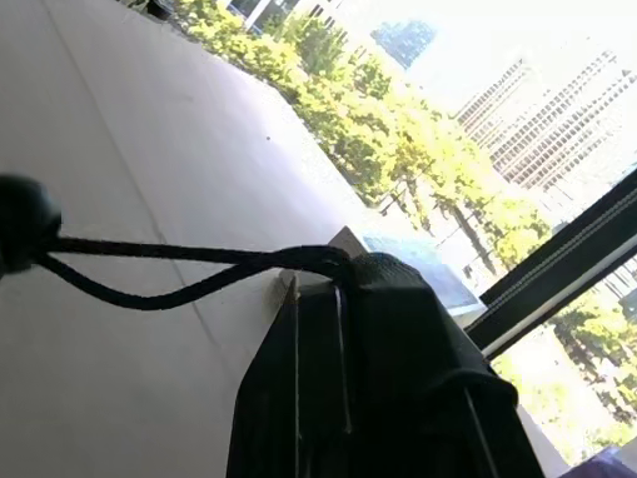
### Is the surface at (184, 337) farther from the camera than the surface at (83, 118), or is it the other way around?
(A) the surface at (184, 337) (B) the surface at (83, 118)
B

### Guess how far the surface at (233, 119) is from the lens.
(A) 0.875 m (B) 0.603 m (C) 0.415 m
B

### Does the surface at (90, 74) appear deeper in the image than the surface at (90, 167)?
(A) Yes (B) No
A

